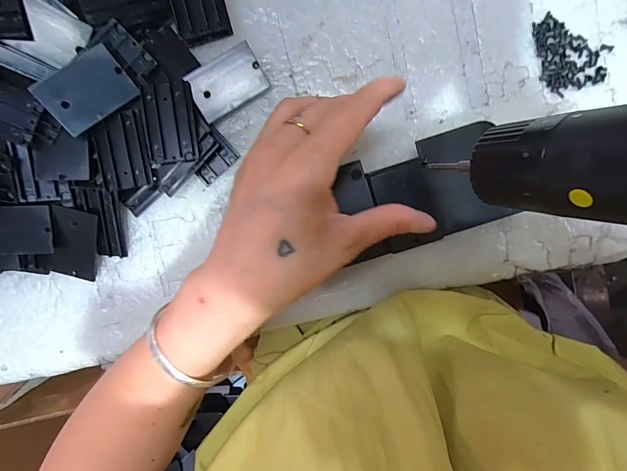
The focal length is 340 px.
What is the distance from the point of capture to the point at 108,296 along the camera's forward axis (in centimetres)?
27.4

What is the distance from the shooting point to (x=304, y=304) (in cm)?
26.8

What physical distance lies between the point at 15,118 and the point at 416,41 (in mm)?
287

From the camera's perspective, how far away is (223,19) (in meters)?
0.249

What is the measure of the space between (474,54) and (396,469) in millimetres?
273

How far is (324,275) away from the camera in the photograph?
0.578ft

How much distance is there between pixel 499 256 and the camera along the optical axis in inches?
10.42

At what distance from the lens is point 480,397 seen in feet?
0.524

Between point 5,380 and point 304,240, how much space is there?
1.002 feet

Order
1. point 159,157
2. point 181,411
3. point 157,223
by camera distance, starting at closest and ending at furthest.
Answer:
point 181,411 < point 159,157 < point 157,223

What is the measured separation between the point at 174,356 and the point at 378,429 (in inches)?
4.30

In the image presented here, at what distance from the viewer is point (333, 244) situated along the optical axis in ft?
0.564

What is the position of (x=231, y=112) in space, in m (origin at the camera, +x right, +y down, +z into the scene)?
(-0.063, -0.095, 0.262)

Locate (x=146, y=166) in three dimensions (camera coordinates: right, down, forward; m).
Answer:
(-0.122, -0.050, 0.246)

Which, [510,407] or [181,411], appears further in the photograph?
[181,411]

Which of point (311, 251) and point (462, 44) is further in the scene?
point (462, 44)

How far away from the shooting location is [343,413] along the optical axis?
158mm

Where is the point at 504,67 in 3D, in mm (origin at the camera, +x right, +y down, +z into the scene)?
(144, -126, 255)

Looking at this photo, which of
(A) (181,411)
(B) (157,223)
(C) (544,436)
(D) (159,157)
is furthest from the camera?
(B) (157,223)

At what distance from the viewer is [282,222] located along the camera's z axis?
0.156 metres

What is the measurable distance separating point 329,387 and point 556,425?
97 mm

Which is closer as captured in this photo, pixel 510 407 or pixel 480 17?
pixel 510 407

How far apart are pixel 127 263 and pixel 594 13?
0.401m
